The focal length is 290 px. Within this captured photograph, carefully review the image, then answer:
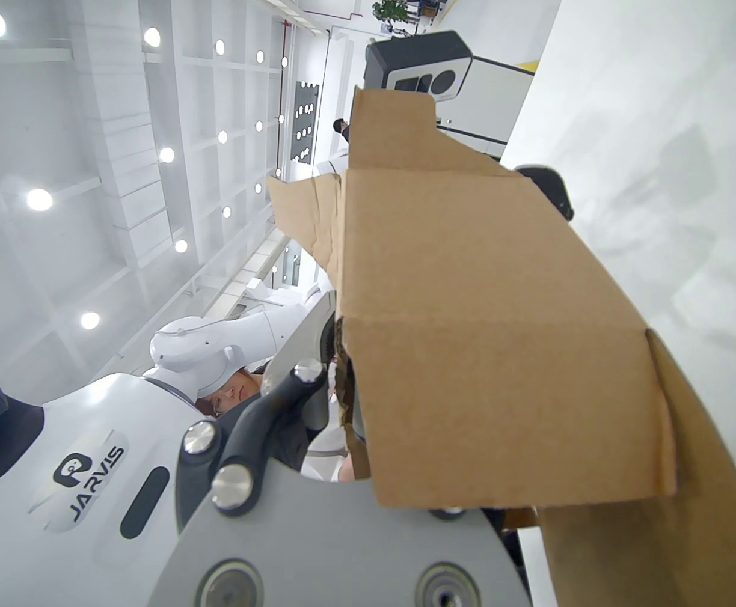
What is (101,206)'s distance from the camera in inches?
135.88

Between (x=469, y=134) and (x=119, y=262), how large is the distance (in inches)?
193.62

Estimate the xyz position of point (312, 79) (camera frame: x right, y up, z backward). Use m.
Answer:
(-1.175, 4.727, -5.527)

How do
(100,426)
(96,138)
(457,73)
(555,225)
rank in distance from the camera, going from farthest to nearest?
(96,138) > (100,426) > (457,73) > (555,225)

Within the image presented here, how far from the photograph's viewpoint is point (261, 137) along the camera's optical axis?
18.895 feet

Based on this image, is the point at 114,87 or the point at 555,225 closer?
the point at 555,225

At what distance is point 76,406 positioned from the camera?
319mm

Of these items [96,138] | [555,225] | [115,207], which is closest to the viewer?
[555,225]

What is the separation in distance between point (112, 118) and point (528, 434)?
5.026m

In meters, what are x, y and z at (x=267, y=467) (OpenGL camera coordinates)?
(-0.022, -0.036, -0.063)

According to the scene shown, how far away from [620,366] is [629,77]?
34.7cm

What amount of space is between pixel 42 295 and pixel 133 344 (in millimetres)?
1322

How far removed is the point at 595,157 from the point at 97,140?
4.980 m

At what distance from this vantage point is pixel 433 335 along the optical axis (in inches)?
2.58

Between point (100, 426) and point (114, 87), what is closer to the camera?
point (100, 426)

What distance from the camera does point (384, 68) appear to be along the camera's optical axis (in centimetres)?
16.8

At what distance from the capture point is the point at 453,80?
18.9 centimetres

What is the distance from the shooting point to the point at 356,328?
6.4cm

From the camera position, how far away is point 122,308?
393.9 centimetres

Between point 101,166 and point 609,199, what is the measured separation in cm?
506.0

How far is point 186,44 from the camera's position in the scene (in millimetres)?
3542

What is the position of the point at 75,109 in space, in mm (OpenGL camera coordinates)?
(-3478, 2292, -2799)

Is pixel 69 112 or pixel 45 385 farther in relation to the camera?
pixel 45 385
